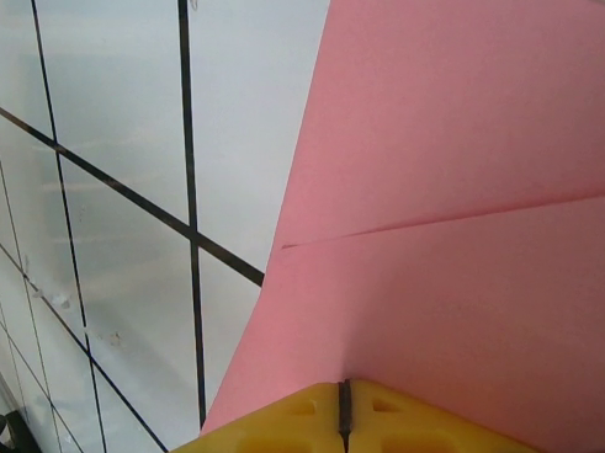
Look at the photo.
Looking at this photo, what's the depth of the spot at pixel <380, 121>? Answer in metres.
0.072 m
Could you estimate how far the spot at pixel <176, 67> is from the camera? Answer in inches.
4.4 in
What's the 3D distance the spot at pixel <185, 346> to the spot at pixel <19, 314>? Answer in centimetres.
25.6 cm
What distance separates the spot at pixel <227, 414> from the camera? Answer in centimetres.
13.6 cm
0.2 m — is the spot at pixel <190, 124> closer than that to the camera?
yes
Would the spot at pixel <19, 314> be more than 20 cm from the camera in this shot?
yes
